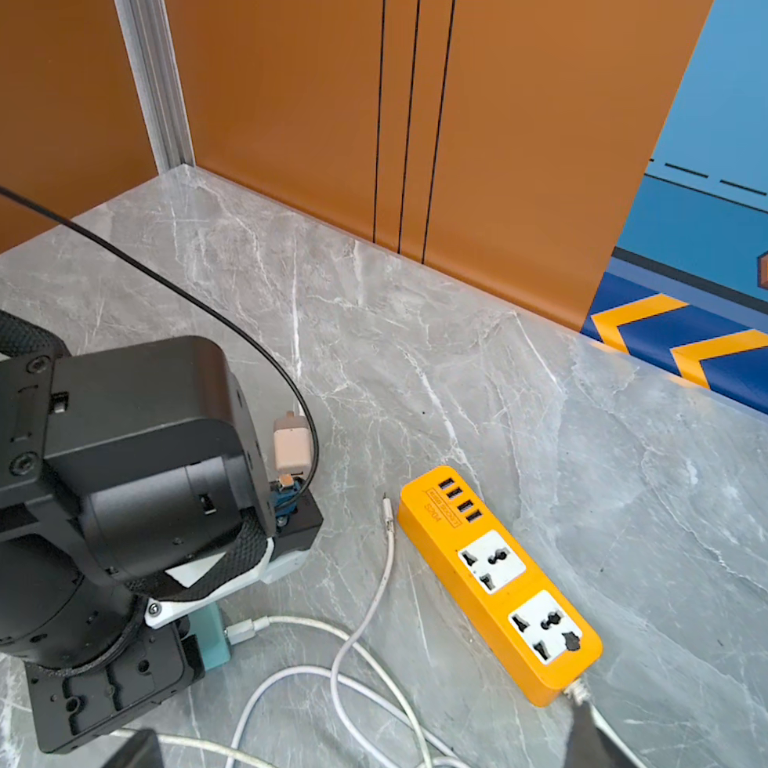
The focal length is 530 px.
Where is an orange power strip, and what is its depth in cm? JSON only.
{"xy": [544, 640], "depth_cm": 32.2}
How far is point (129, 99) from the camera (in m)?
0.69
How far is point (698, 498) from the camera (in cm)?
42.9
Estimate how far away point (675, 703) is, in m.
0.33
